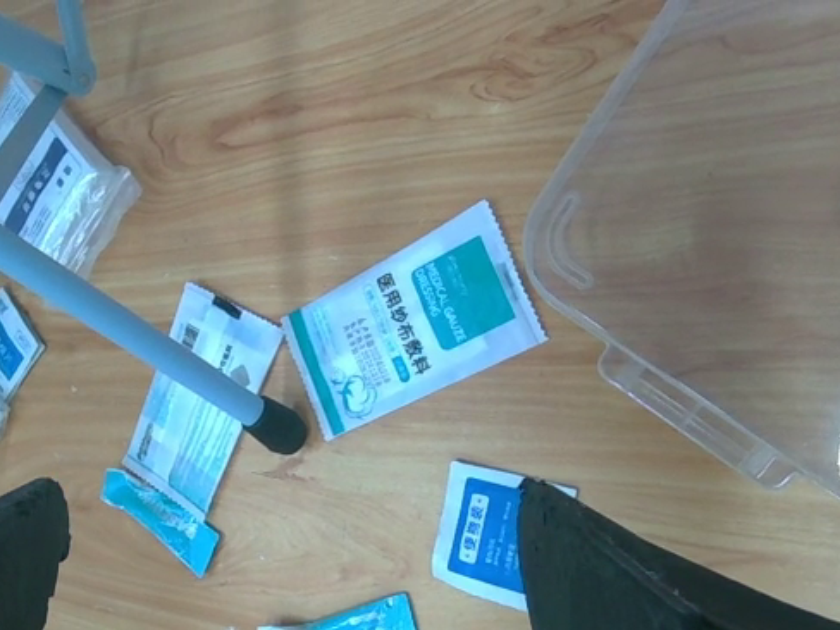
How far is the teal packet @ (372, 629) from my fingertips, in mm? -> 181 millimetres
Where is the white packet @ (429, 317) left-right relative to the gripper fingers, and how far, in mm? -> right 52 millimetres
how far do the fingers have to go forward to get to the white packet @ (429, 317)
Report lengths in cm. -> 13.6 centimetres
